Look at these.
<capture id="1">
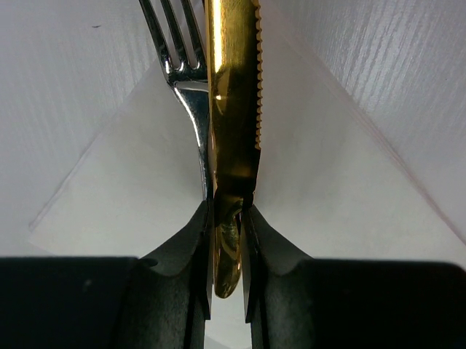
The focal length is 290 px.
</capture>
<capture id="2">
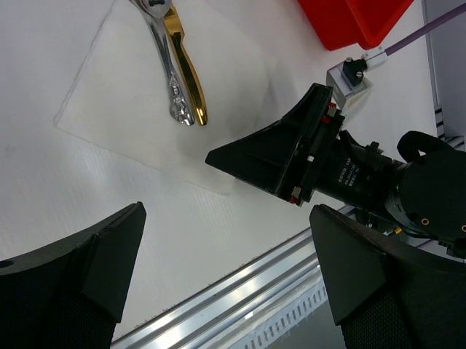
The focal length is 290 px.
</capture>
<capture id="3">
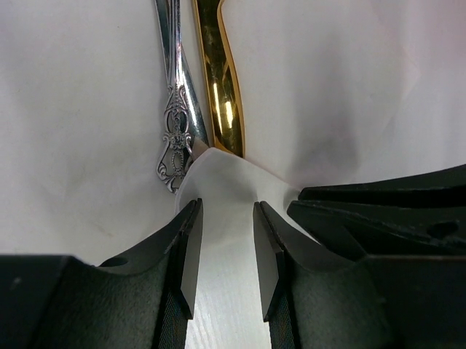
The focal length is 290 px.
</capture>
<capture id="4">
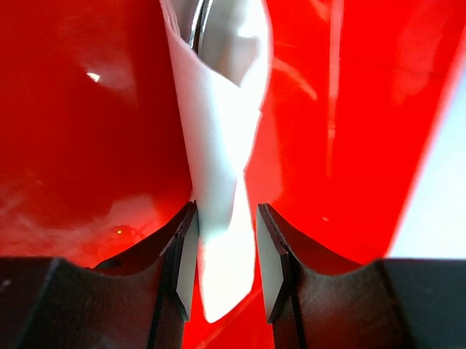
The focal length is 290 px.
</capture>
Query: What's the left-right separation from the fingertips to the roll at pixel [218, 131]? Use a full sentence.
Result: The horizontal offset in the image from the tool tip to the roll at pixel [218, 131] is 3 mm to the left.
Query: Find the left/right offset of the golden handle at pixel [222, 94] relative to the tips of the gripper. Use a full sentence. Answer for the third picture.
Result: To be in line with the golden handle at pixel [222, 94], the fingertips should slide 2 mm to the left.
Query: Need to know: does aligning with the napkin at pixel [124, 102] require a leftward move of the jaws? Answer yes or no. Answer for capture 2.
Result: yes
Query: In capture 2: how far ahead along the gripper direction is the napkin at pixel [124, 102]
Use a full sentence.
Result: Projected onto the approach axis, the distance from the fingertips to the napkin at pixel [124, 102] comes to 166 mm.
